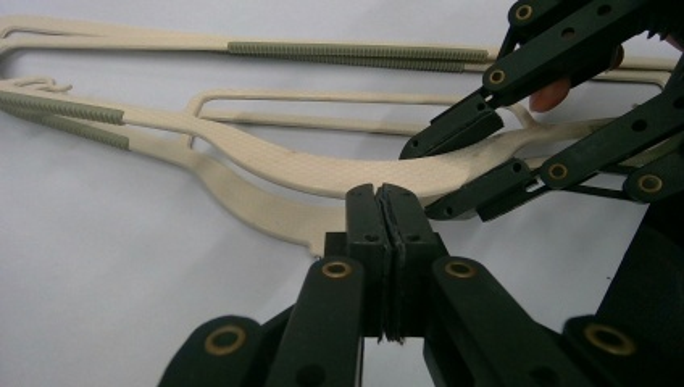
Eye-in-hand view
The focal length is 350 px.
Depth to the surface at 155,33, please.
~8.4 in.
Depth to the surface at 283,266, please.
~6.2 in.
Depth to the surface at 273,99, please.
~7.7 in.
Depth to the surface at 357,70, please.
~8.2 in.
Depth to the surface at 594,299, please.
~6.2 in.
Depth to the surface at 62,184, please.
~6.6 in.
